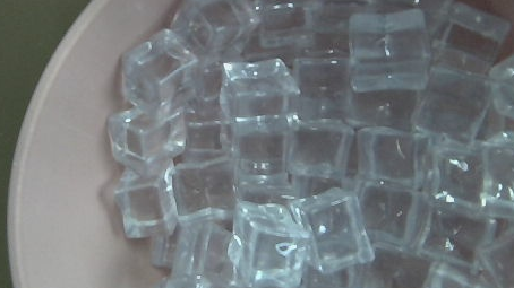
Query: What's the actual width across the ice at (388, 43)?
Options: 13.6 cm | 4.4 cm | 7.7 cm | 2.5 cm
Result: 2.5 cm
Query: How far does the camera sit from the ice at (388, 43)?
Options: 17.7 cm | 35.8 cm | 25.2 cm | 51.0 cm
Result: 17.7 cm
